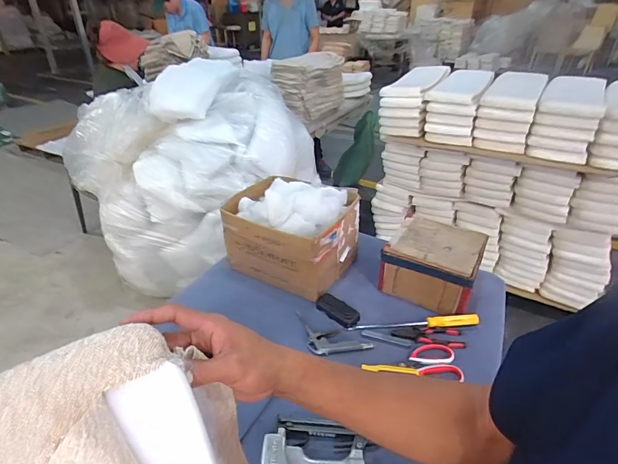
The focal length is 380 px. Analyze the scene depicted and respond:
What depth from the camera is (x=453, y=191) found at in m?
1.87

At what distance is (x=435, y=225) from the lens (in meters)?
1.01

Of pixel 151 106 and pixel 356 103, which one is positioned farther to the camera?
pixel 356 103

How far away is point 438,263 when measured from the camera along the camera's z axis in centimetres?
88.4

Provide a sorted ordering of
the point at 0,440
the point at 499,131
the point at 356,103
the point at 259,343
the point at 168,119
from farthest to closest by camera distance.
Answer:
the point at 356,103, the point at 168,119, the point at 499,131, the point at 259,343, the point at 0,440

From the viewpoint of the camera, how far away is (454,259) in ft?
2.94

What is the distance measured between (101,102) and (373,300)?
5.357 ft

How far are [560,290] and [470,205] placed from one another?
56.8 centimetres

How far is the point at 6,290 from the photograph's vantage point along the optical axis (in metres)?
2.10

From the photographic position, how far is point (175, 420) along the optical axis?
0.30m

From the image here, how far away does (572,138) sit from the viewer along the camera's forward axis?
4.656 ft

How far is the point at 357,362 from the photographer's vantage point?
80.2 centimetres

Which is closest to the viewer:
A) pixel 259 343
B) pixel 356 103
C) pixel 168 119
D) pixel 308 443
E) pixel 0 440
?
pixel 0 440

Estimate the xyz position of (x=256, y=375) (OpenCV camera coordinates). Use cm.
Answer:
(-4.8, 12.8, 33.5)

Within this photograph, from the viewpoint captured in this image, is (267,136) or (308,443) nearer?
(308,443)

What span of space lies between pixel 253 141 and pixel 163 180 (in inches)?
16.26

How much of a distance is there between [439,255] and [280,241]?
1.238 ft

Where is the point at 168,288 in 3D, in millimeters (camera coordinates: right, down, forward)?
(-725, 290, 1911)

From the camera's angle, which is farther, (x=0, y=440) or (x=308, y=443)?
(x=308, y=443)

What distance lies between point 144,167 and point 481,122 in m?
1.43

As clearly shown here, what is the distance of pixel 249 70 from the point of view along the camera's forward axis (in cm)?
258.9

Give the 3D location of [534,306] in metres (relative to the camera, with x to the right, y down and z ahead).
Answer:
(1.119, 0.372, 1.918)

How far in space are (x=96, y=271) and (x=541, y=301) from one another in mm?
2462
